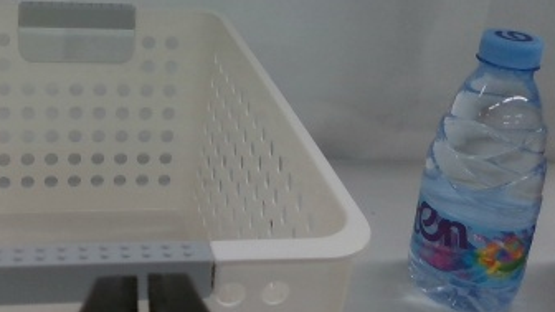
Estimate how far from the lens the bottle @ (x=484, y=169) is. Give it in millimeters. 404 millimeters.
